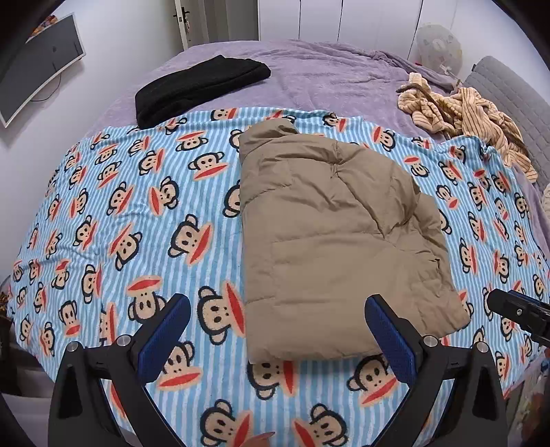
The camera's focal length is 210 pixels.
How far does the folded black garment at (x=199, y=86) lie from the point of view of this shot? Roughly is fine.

The camera is 49 cm from the folded black garment at (x=199, y=86).

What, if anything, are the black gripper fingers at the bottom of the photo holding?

The gripper fingers are open and don't appear to be holding anything.

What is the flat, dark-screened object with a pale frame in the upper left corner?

A wall-mounted screen, likely a TV

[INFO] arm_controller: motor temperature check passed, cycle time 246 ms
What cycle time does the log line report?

246 ms

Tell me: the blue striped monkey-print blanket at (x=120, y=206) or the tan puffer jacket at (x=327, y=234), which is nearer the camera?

The tan puffer jacket is nearer the lens.

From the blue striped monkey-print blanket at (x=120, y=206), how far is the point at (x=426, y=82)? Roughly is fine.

Somewhere around 110 cm.

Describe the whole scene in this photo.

A bed in a white-walled room is covered with a purple spread and a light blue striped cloth printed with cartoon monkeys. A crumpled brown piece of fabric lies in the middle, with a folded black cloth and a bunched tan knit near the far edge. Black gripper fingers reach in from the bottom and right.

